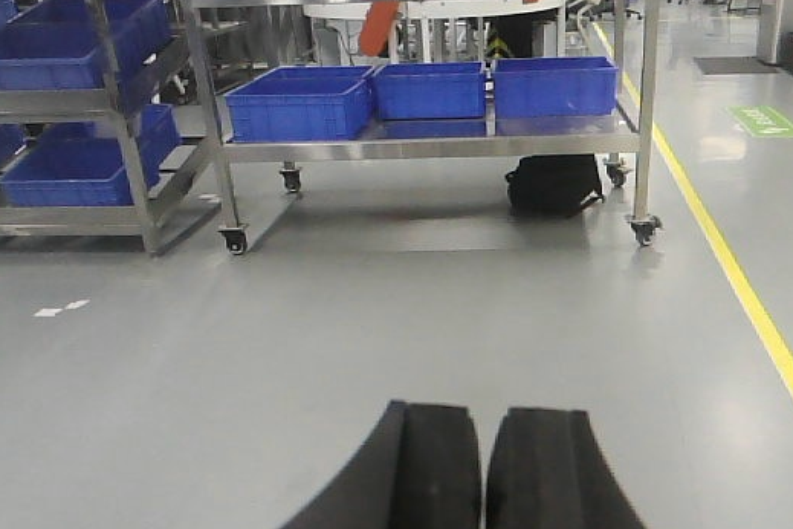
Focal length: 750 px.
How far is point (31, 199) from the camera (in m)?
2.648
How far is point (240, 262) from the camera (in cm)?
256.5
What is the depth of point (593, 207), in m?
2.918
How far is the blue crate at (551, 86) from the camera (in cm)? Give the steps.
Actual size ~ 43.6 cm
Edge pixels: (495, 88), (616, 85)
Size in pixels = sqrt((616 - 495)**2 + (88 - 85)**2) = 121 px
Distance from the camera = focal length * actual size / size in pixels = 750 * 43.6 / 121 = 270.2 cm
